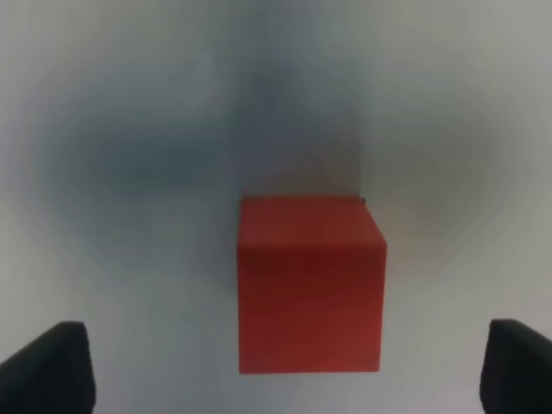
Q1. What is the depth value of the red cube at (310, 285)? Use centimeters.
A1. The distance from the camera to the red cube at (310, 285) is 14.8 centimeters.

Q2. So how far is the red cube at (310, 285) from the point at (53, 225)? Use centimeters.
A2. The estimated distance from the point at (53, 225) to the red cube at (310, 285) is 10.9 centimeters.

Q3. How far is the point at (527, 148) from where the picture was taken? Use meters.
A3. The camera is separated from the point at (527, 148) by 0.197 meters.

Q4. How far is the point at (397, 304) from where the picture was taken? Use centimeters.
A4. The camera sees the point at (397, 304) at a depth of 21.6 centimeters.

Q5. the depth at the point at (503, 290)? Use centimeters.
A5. The distance between the lens and the point at (503, 290) is 21.5 centimeters.

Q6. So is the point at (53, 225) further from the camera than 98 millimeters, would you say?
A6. yes

